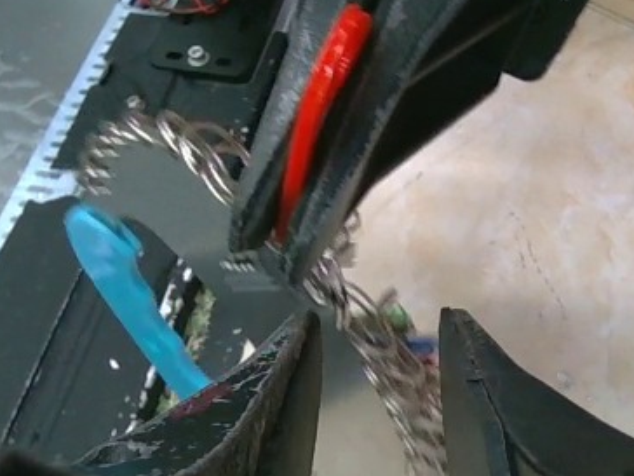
Input: So how far away from us is the surface at <343, 54> in this picture (mm)? Roughly is fine. Leave out the unit.
Output: 96
Input: From the camera's point of view, which is nearer: the surface at <319, 25> or the surface at <74, 349>?
Output: surface at <319, 25>
Input: Say the depth of the surface at <110, 436>. Give it in mm. Roughly is fine. Leave out the unit.
Output: 354
Input: Give the 3D distance separating the surface at <319, 25> and the surface at <563, 457>. Give it in mm. Roughly is fine. Leave out the unit.
Output: 71
Input: In terms of depth, which comes first from the camera: the surface at <563, 457> or the surface at <21, 218>?
Output: surface at <563, 457>
Input: Camera distance of the surface at <356, 265> (mm)? Roughly is fine. Leave out the unit.
Output: 377
